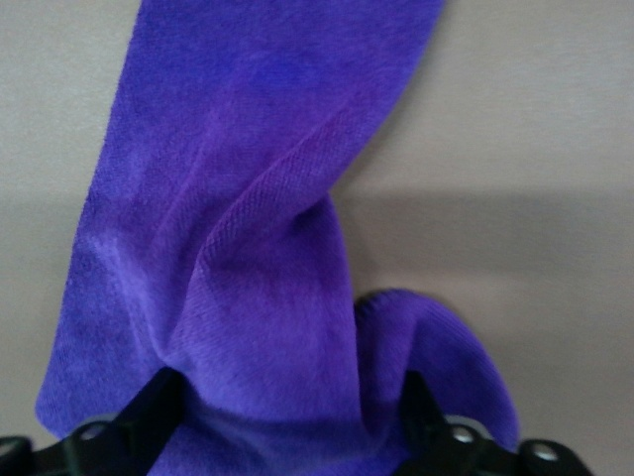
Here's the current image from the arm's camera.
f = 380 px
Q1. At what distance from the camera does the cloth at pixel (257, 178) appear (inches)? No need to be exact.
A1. Its depth is about 5 inches.

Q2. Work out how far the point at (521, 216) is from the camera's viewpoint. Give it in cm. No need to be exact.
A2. About 13 centimeters.

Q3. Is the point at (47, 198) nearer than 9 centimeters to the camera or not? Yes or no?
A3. no

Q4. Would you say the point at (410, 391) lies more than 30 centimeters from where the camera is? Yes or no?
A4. no

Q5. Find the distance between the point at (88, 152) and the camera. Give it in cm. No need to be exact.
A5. That's 14 centimeters.

